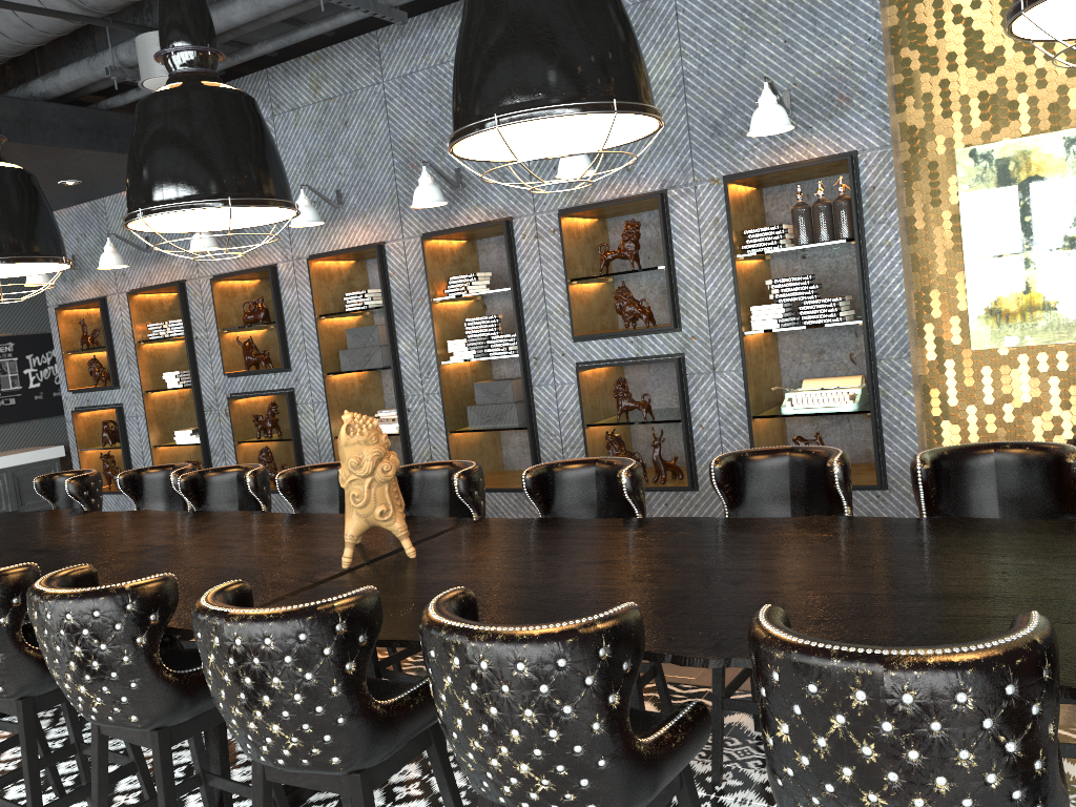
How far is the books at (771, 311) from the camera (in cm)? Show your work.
Endpoints: (750, 311), (787, 310)
True size ≈ 21.6 cm
Size in the image = √((787 - 750)² + (311 - 310)²) = 37 px
Focal length ≈ 930 px
Distance from the camera = focal length · true size / size in the image = 930 · 21.6 / 37 = 542.9 cm
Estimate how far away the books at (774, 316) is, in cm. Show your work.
Endpoints: (750, 316), (792, 313)
True size ≈ 24.8 cm
Size in the image = √((792 - 750)² + (316 - 313)²) = 42 px
Distance from the camera = focal length · true size / size in the image = 930 · 24.8 / 42 = 549.1 cm
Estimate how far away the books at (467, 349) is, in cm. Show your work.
Endpoints: (447, 348), (486, 348)
True size ≈ 27.7 cm
Size in the image = 486 - 447 = 39 px
Distance from the camera = focal length · true size / size in the image = 930 · 27.7 / 39 = 660.5 cm
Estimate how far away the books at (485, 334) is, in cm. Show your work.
Endpoints: (465, 333), (501, 333)
True size ≈ 25.2 cm
Size in the image = 501 - 465 = 36 px
Distance from the camera = focal length · true size / size in the image = 930 · 25.2 / 36 = 651.0 cm
